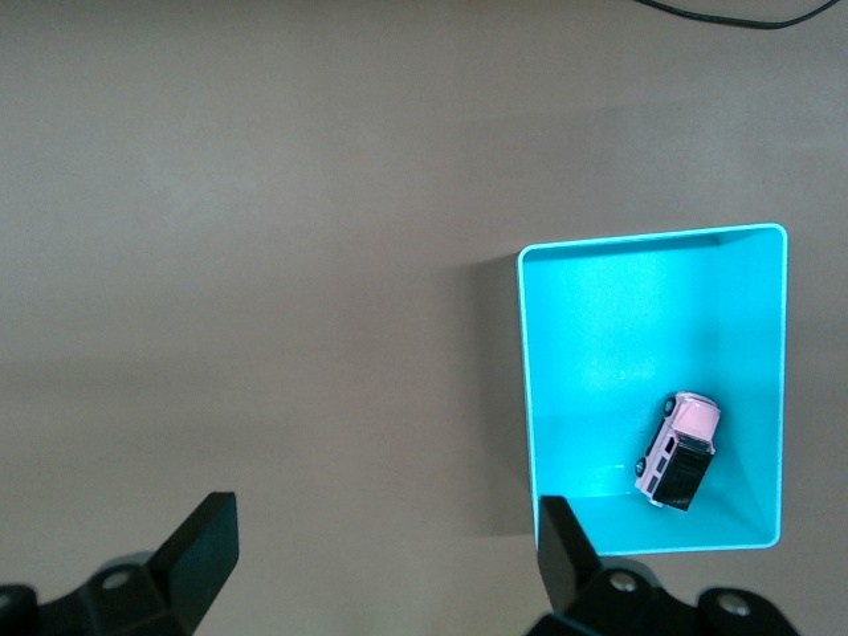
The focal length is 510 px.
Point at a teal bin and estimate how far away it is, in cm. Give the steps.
Pixel: (634, 321)
Edges: (651, 235), (667, 551)
Size in the image = sqrt((667 - 651)^2 + (551 - 235)^2) = 316 px
Physical size: about 33.0 cm
Depth = focal length * physical size / size in the image = 510 * 33.0 / 316 = 53.3 cm
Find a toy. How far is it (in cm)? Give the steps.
Pixel: (672, 467)
Edges: (654, 504), (704, 397)
Size in the image = sqrt((704 - 654)^2 + (504 - 397)^2) = 118 px
Physical size: about 12.9 cm
Depth = focal length * physical size / size in the image = 510 * 12.9 / 118 = 55.8 cm
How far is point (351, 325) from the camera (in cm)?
59.0
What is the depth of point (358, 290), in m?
0.583
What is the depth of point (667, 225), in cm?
55.6
